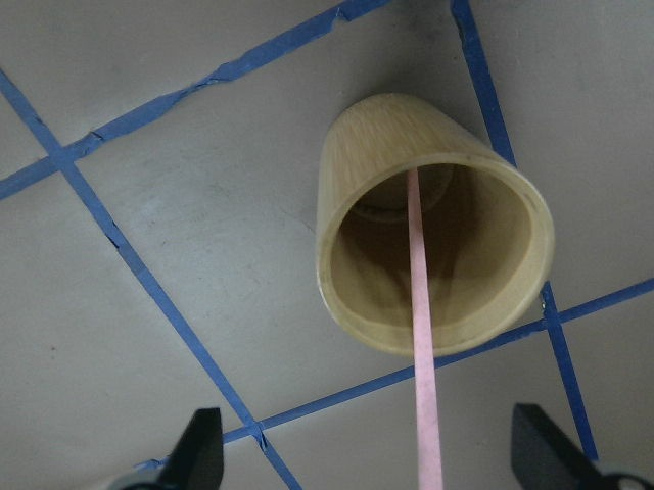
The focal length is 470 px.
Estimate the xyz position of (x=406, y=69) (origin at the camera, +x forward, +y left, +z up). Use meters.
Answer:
(0.258, -0.040, 0.094)

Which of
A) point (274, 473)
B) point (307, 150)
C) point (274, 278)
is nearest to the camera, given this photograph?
point (307, 150)

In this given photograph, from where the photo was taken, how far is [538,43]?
25.4cm

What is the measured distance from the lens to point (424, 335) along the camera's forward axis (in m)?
0.179

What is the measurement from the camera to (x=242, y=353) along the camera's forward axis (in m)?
0.340

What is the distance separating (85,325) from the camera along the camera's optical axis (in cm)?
32.7

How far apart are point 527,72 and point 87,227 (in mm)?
277

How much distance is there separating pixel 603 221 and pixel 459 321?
0.172 meters

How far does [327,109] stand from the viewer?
0.267 meters

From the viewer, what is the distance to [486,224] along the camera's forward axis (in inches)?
8.33

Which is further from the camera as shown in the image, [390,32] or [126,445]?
[126,445]

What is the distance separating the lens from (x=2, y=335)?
12.96 inches

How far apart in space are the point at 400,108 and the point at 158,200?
0.518 feet

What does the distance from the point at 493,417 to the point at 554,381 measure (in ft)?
0.180

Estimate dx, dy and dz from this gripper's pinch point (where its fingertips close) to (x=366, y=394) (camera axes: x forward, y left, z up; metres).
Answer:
(0.200, -0.015, -0.056)

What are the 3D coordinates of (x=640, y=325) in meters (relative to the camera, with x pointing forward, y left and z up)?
(0.336, -0.220, -0.060)

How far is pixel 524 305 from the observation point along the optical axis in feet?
0.566

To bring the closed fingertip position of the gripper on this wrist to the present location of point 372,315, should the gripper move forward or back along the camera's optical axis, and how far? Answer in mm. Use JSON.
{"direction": "forward", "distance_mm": 30}

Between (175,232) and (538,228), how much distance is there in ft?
0.710

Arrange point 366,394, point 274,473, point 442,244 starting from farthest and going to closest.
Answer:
point 274,473 → point 366,394 → point 442,244

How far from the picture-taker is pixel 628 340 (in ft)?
1.122

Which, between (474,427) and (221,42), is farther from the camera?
(474,427)

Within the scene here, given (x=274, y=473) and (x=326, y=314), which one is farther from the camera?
(x=274, y=473)

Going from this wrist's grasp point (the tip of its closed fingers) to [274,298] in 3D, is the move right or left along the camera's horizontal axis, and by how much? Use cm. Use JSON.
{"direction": "left", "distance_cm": 5.1}

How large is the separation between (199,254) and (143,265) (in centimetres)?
3.8

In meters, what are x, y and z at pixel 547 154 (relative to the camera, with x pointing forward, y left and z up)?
(0.280, -0.127, 0.052)

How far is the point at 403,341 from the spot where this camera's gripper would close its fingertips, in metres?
0.037
